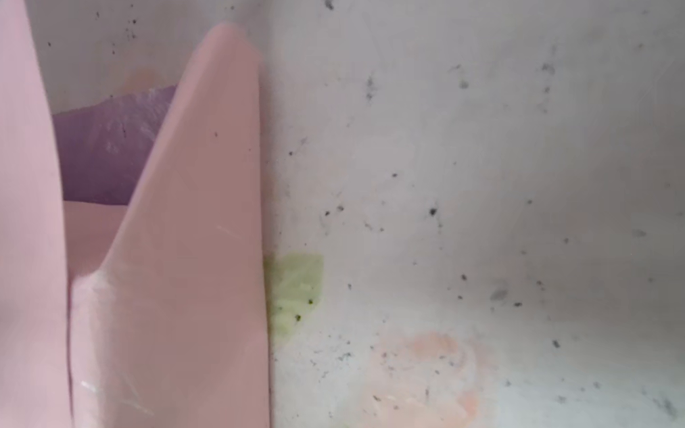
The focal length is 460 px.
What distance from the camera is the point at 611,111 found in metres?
0.136

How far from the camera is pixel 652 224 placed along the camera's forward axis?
132mm

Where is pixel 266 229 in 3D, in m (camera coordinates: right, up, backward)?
(-0.029, -0.006, -0.167)

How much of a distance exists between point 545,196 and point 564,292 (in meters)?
0.025

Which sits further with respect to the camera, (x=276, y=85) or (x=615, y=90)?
(x=276, y=85)

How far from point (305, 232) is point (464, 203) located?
5.1cm

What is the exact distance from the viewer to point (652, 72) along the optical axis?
0.134m

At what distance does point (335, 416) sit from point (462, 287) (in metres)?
0.060

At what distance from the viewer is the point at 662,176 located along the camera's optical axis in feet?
0.432

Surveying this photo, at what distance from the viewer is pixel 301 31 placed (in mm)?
164

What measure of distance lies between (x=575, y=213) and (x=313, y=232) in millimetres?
75

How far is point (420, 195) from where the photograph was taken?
0.150 metres

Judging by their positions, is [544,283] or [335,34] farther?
[335,34]

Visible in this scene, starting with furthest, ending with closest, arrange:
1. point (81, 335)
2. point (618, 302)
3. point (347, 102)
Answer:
point (347, 102)
point (618, 302)
point (81, 335)

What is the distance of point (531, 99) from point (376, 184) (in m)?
0.046

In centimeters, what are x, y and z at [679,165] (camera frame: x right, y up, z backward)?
(7.8, 0.9, -13.1)

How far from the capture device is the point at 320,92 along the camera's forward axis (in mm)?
161

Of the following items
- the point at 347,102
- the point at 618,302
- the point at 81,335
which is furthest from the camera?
the point at 347,102

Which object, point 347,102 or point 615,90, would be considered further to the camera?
point 347,102

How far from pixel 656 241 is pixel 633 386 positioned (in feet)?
0.116

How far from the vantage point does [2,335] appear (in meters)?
0.103

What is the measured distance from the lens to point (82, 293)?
0.092 metres

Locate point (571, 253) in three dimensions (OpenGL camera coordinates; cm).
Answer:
(5.9, -1.2, -13.6)
